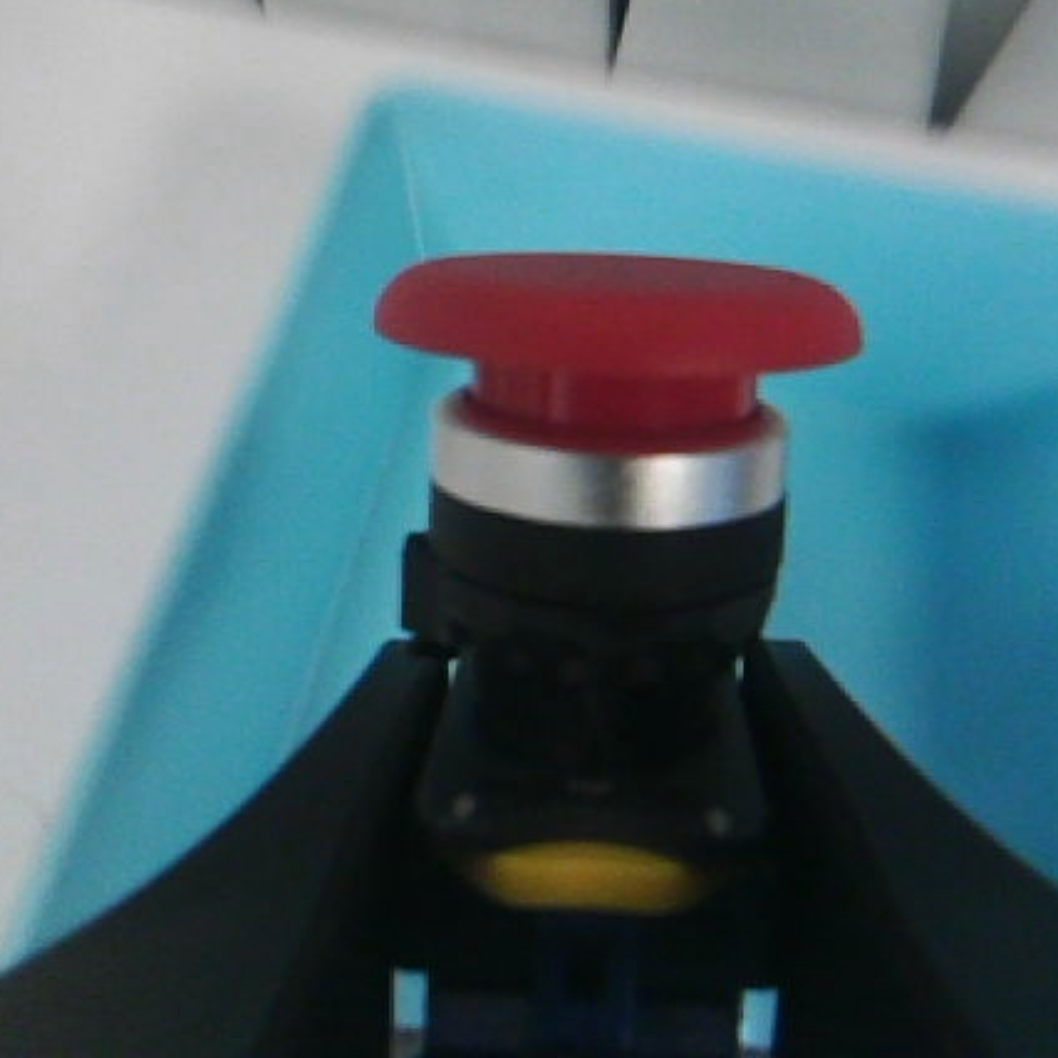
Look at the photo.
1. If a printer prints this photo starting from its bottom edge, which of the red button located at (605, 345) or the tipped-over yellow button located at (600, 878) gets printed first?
the tipped-over yellow button
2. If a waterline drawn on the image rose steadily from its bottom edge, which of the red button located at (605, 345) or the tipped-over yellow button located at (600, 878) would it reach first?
the tipped-over yellow button
